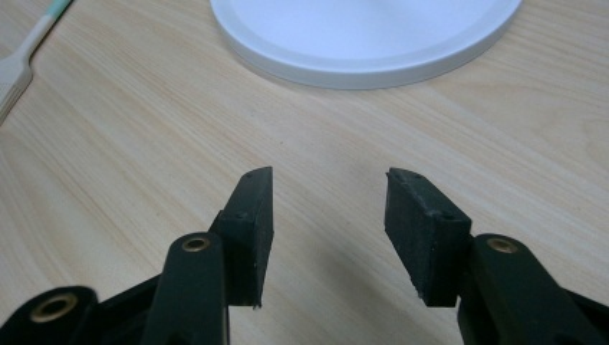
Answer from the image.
The teal handle at [50, 16] is how far from the camera? Answer: around 23.3 cm
Depth order question: does the point at [295, 141] come after the point at [256, 299] going away from the camera? Answer: yes
Distance from camera to the point at [341, 147]: does it exceed 8.3 cm? Answer: yes
